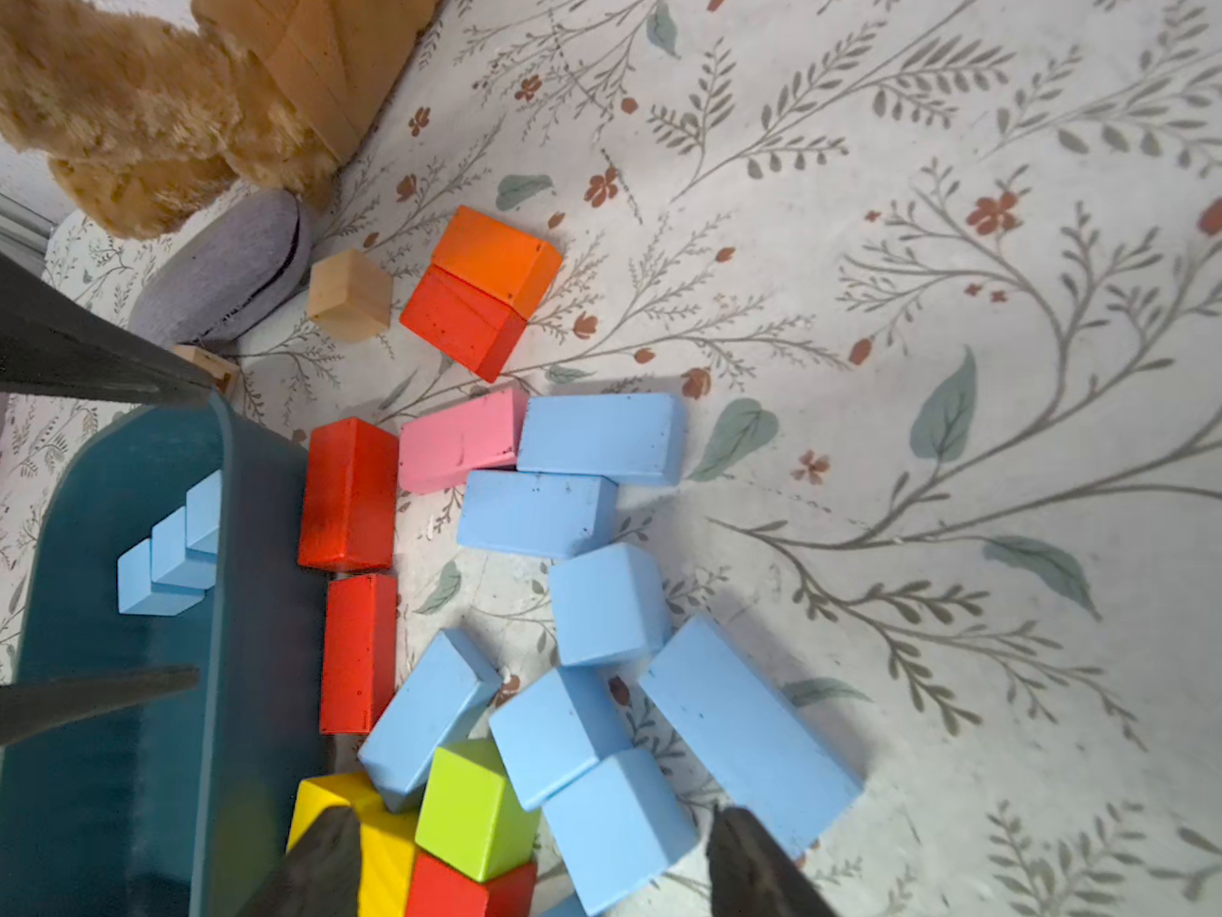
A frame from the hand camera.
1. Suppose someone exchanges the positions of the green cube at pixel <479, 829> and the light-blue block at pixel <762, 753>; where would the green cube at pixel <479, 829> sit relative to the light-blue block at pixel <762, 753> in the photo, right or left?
right
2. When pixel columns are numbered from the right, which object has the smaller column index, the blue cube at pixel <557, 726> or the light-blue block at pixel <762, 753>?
the light-blue block
